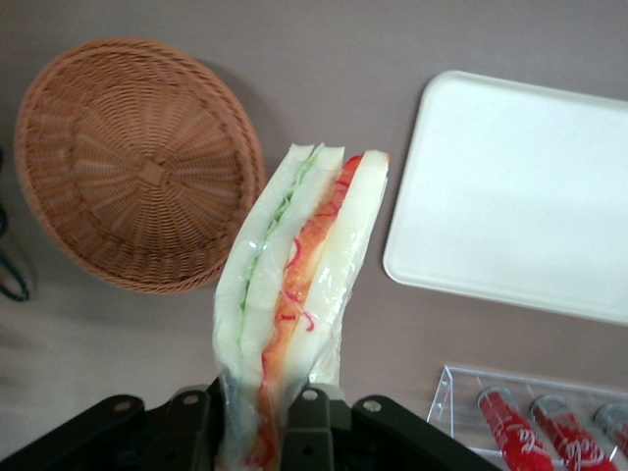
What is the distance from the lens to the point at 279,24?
16.84 inches

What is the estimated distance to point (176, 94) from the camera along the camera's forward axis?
44.2 cm

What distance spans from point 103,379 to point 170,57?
1.650 feet

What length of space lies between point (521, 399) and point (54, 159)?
73.1 cm

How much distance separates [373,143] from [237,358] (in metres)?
0.391

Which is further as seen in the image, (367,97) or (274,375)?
(367,97)

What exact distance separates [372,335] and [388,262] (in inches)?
4.65

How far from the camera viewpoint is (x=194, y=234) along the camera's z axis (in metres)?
0.501

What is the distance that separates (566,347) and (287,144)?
1.606 feet

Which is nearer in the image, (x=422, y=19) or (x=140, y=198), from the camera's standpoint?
(x=422, y=19)

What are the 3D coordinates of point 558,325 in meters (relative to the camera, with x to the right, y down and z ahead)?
(0.343, 0.120, 0.536)

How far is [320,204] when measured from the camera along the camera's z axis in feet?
0.466

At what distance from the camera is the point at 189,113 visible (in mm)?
448

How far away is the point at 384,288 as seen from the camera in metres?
0.530

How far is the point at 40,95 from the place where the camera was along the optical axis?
413 mm

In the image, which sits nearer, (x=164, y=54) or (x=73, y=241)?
(x=164, y=54)

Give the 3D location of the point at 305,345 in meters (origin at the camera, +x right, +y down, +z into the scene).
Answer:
(-0.004, 0.034, 0.122)

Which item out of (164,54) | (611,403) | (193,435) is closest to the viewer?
(193,435)

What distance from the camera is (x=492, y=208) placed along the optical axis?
0.483 meters

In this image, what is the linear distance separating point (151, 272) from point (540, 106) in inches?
20.47

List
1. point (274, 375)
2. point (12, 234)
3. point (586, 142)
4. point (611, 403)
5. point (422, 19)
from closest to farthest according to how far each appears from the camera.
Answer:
point (274, 375), point (422, 19), point (586, 142), point (12, 234), point (611, 403)

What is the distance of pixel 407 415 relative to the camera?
3.85 inches

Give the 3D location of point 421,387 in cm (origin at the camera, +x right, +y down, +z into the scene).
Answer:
(16.1, 22.5, 58.2)
